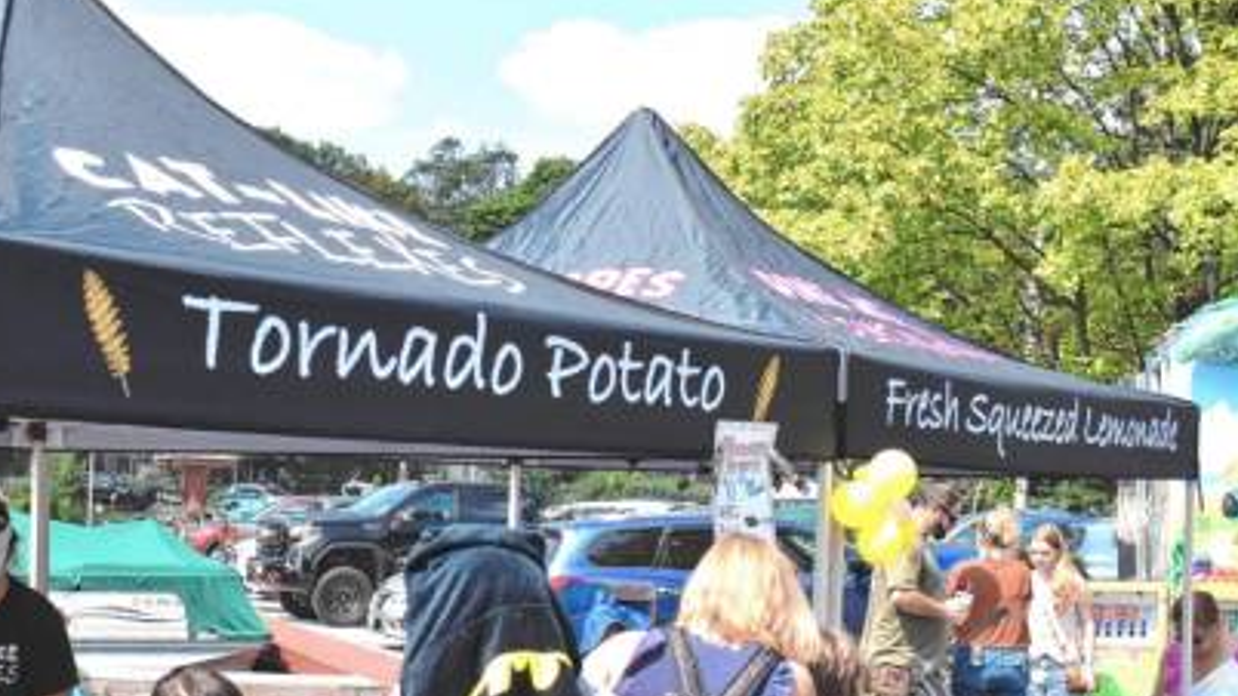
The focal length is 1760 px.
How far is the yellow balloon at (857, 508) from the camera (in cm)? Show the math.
Opposite edges: (828, 505), (881, 505)
True size ≈ 18.1 cm
Size in pixels = 881 − 828 = 53 px
Distance = focal length × true size ÷ size in pixels = 1760 × 18.1 ÷ 53 = 601.1 cm
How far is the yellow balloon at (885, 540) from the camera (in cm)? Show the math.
Opposite edges: (860, 558), (915, 523)
True size ≈ 22.6 cm
Size in pixels = √((915 − 860)² + (558 − 523)²) = 65 px
Distance = focal length × true size ÷ size in pixels = 1760 × 22.6 ÷ 65 = 611.9 cm
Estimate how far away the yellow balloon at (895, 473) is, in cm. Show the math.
Opposite edges: (866, 472), (919, 472)
True size ≈ 17.5 cm
Size in pixels = 919 − 866 = 53 px
Distance = focal length × true size ÷ size in pixels = 1760 × 17.5 ÷ 53 = 581.1 cm
